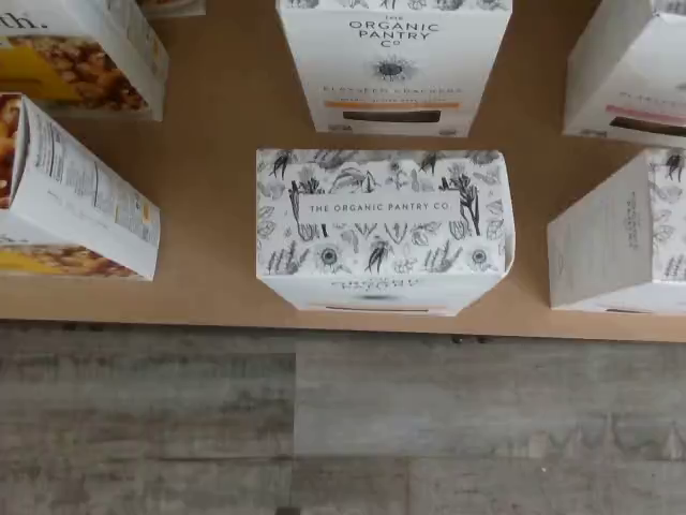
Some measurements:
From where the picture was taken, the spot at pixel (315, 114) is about 468 millimeters away.
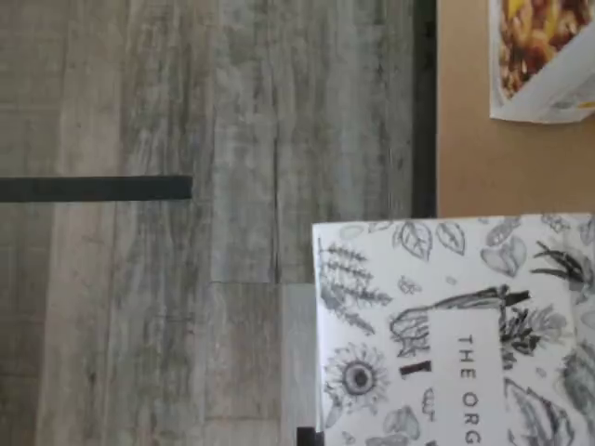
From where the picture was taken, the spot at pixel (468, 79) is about 360 millimeters away.
